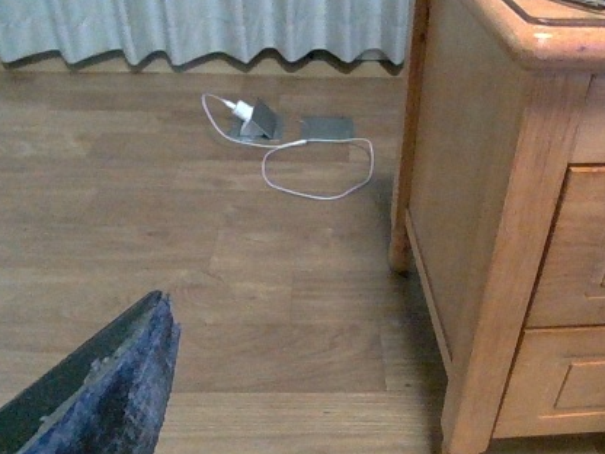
the spot at pixel (x=143, y=26) vs the cabinet at (x=469, y=131) nearer = The cabinet at (x=469, y=131)
the spot at pixel (x=83, y=236) vs the spot at pixel (x=131, y=168) nearer = The spot at pixel (x=83, y=236)
the spot at pixel (x=12, y=130) vs the spot at pixel (x=220, y=192) nearer = The spot at pixel (x=220, y=192)
the spot at pixel (x=16, y=236) vs the spot at pixel (x=18, y=427) nearer = The spot at pixel (x=18, y=427)
measured distance the cabinet at (x=469, y=131) to the spot at pixel (x=83, y=236) = 77.9cm
